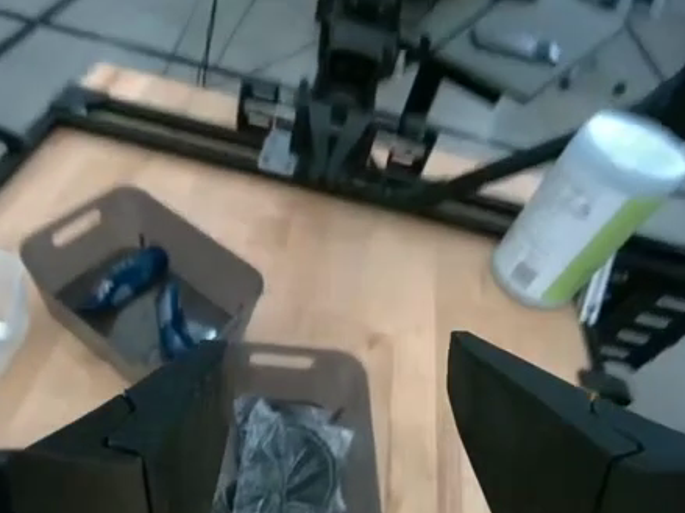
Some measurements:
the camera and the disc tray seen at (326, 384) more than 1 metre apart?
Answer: No.
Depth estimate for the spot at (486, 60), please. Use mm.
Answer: 979 millimetres.
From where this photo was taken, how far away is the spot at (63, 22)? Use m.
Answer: 2.44 metres.
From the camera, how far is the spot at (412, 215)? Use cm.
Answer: 72 centimetres.
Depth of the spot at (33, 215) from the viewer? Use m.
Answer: 0.55 metres.
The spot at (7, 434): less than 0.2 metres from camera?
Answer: No.
